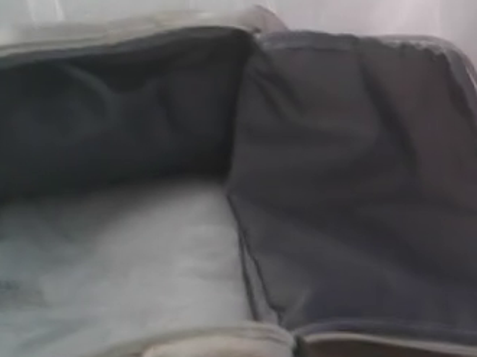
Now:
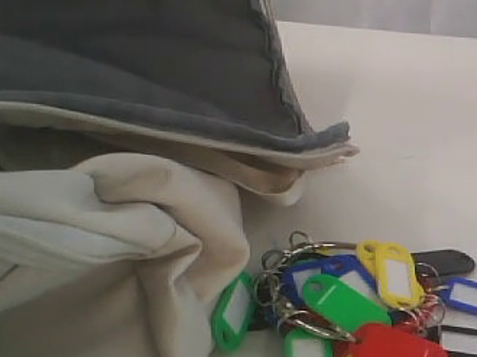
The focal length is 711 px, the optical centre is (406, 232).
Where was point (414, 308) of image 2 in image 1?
out of view
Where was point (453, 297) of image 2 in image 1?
out of view
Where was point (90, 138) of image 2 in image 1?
[379, 348]
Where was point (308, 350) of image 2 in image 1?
out of view
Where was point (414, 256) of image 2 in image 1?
out of view
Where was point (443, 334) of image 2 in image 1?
out of view
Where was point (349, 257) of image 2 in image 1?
out of view
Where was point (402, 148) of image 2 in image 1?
out of view
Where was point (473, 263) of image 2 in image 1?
out of view
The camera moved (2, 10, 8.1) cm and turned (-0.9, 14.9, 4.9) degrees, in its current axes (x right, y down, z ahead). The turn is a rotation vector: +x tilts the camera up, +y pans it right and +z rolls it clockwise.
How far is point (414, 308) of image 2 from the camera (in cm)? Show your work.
Same point in image 1: out of view, so can't triangulate
Estimated depth ≈ 35.1 cm
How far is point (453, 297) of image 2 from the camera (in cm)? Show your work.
Same point in image 1: out of view, so can't triangulate
Estimated depth ≈ 37.8 cm
